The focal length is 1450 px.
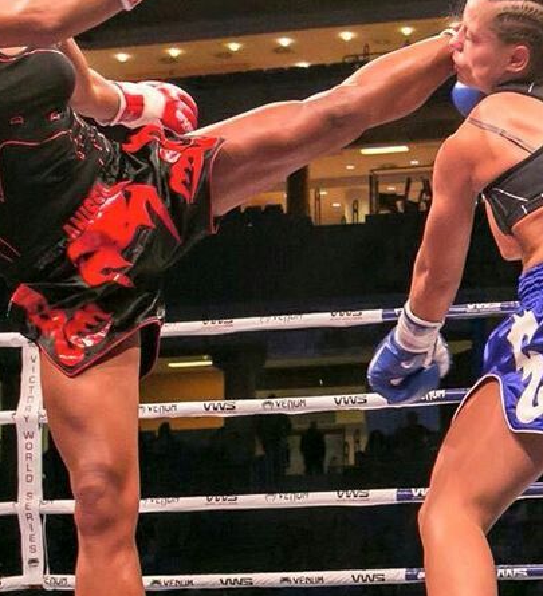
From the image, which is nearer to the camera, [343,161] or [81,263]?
[81,263]

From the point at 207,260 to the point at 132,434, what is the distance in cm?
1269

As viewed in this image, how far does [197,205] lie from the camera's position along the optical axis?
2.09 meters

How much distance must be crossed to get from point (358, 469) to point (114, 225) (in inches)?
357

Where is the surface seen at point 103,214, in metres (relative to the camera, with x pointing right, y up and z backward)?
(-0.23, 0.11, -1.98)

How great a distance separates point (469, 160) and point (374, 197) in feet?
40.7

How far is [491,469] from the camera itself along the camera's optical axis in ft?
6.26

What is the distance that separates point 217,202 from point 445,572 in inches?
25.0

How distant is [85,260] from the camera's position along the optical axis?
1.97 m

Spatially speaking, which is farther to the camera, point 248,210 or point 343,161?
point 343,161

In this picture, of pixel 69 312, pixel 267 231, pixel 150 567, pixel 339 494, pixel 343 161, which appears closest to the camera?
pixel 69 312

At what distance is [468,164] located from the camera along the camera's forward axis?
2.02 meters

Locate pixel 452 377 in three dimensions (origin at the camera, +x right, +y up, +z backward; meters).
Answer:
(1.53, -0.67, -12.18)

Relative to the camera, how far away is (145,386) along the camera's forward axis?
2026cm

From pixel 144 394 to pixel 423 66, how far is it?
1755cm

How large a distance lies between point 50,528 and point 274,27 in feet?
25.5

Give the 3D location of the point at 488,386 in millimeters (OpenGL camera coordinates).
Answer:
(294, -120, -1952)

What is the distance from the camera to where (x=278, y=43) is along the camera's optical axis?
17.7 metres

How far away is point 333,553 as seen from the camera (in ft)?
33.2

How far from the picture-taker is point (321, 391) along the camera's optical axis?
57.6 ft

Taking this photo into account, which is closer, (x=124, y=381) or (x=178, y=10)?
(x=124, y=381)

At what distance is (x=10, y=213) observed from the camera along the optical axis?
1.97 metres

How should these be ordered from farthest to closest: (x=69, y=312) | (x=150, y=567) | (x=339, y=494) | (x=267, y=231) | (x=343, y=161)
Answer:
1. (x=343, y=161)
2. (x=267, y=231)
3. (x=150, y=567)
4. (x=339, y=494)
5. (x=69, y=312)
